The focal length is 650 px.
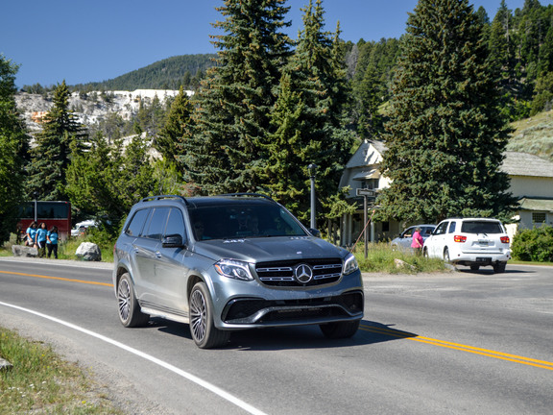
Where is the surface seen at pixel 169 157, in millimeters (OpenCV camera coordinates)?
(-12399, -5839, 75800)

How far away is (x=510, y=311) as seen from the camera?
12.6 meters

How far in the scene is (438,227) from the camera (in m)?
26.8

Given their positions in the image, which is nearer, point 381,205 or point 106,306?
point 106,306

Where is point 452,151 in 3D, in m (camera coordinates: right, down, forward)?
(11.28, -3.60, 41.75)

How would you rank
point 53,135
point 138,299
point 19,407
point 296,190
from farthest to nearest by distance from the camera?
point 53,135, point 296,190, point 138,299, point 19,407

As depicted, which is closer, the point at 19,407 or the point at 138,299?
the point at 19,407

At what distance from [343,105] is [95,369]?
48.9 metres

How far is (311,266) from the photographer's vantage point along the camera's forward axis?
308 inches

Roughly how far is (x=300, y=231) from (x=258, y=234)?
0.70m

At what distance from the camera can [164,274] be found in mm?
9077

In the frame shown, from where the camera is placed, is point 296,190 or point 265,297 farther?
point 296,190

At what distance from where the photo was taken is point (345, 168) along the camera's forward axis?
57043 millimetres

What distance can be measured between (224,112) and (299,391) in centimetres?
3936

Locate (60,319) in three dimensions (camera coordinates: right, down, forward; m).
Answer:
(-3.83, 1.99, 11.64)

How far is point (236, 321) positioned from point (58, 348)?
2651 millimetres

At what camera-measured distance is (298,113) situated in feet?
129

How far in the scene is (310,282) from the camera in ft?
25.5

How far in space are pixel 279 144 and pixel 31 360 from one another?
3335 centimetres

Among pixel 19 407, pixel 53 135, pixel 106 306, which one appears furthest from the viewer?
pixel 53 135

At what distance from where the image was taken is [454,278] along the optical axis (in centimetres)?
2234

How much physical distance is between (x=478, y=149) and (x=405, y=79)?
6.82 m

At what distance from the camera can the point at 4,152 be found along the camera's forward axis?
49.2 metres
